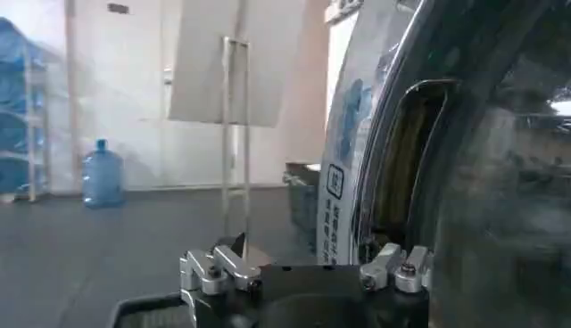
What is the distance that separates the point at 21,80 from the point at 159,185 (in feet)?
4.638

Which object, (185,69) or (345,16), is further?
(345,16)

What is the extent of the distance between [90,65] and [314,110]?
88.58 inches

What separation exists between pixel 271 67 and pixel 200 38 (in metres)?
0.408

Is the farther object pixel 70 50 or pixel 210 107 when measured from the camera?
pixel 70 50

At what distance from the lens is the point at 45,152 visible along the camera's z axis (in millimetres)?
2658

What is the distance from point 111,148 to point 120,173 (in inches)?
16.40

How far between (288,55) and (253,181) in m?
1.882

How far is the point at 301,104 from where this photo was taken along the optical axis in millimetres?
3290

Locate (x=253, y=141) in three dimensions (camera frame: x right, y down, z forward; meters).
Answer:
(-0.381, -0.309, 3.205)

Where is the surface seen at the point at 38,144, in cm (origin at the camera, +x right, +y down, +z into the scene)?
(-224.4, -22.4, 262.0)

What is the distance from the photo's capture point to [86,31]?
105.54 inches

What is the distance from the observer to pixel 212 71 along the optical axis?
1.319 meters

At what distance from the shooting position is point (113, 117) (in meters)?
2.870

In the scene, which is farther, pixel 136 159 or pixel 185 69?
pixel 136 159

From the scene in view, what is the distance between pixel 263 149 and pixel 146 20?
5.584ft

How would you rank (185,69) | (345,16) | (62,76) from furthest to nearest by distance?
1. (62,76)
2. (345,16)
3. (185,69)

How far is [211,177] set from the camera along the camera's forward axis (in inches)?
129.78

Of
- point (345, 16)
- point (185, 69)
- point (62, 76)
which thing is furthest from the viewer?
point (62, 76)

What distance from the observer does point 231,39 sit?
132.0 cm

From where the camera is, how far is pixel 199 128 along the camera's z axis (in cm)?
318.7

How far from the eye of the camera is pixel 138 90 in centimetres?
292.0

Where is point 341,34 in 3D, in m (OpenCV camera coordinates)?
(0.345, -0.894, 1.942)
